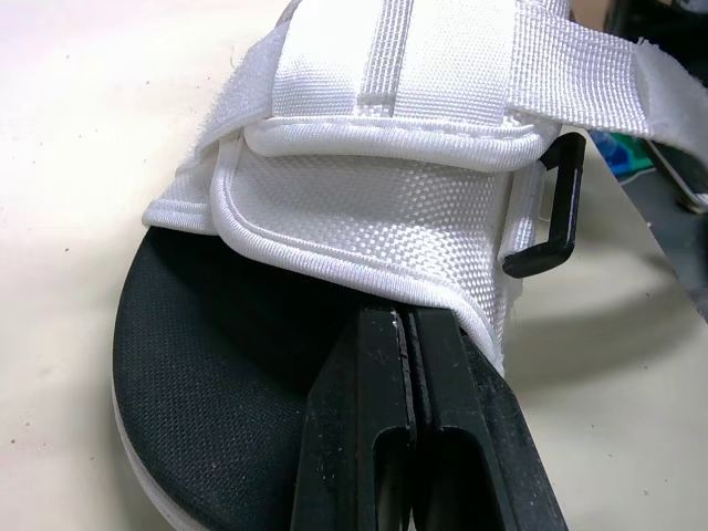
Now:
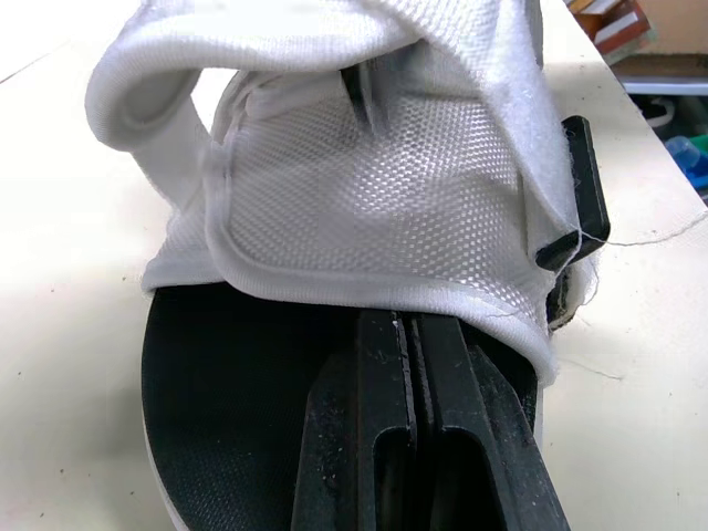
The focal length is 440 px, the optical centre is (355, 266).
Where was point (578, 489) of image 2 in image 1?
hidden
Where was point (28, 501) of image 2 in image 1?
out of view
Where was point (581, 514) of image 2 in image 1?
hidden
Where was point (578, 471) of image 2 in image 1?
hidden
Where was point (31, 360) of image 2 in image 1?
out of view
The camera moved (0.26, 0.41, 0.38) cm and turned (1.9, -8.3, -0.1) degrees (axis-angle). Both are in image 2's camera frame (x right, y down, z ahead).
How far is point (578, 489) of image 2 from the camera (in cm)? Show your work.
In image 1: hidden, so can't triangulate
Estimated depth: about 8.9 cm
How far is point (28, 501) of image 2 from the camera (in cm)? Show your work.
In image 1: out of view, so can't triangulate
Estimated depth: about 9.1 cm
